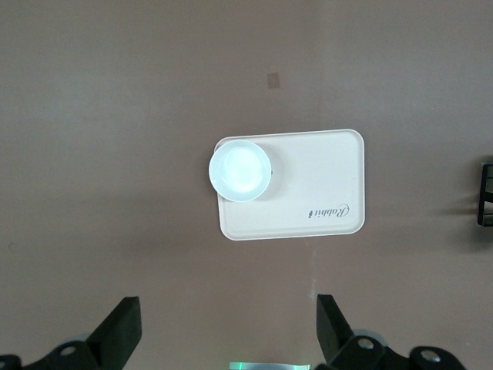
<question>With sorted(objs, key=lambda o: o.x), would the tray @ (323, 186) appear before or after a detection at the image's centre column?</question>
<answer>after</answer>
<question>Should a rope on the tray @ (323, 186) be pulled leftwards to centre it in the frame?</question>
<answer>yes</answer>
